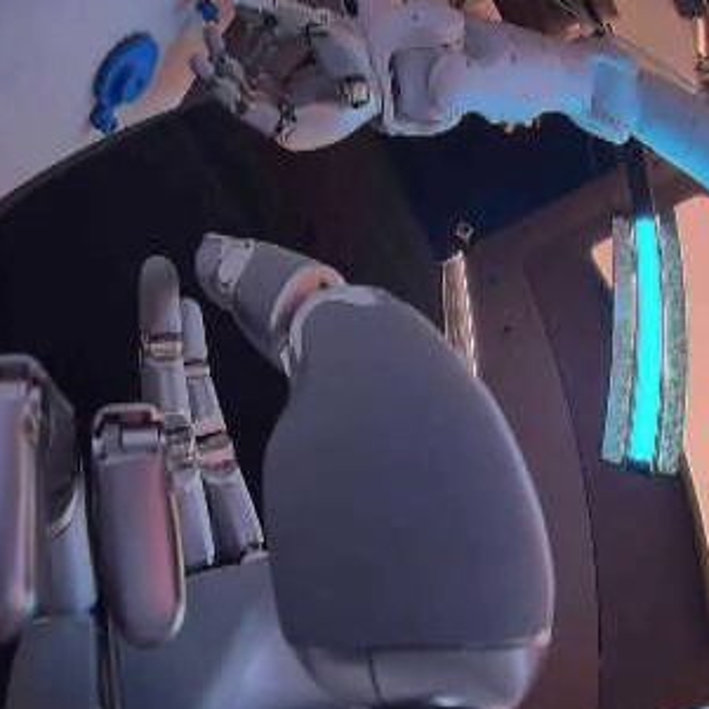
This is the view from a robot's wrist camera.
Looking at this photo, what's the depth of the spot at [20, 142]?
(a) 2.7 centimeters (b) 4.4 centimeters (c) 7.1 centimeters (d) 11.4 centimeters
(d)
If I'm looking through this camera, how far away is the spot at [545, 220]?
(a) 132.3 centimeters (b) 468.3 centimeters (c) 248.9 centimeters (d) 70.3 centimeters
(c)
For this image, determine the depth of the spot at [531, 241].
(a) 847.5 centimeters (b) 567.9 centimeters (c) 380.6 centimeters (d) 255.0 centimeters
(d)
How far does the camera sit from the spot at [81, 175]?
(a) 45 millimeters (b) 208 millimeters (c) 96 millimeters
(b)
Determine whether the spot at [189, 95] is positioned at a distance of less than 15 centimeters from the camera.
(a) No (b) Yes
(a)
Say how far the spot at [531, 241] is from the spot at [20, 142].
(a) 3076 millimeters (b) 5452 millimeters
(a)
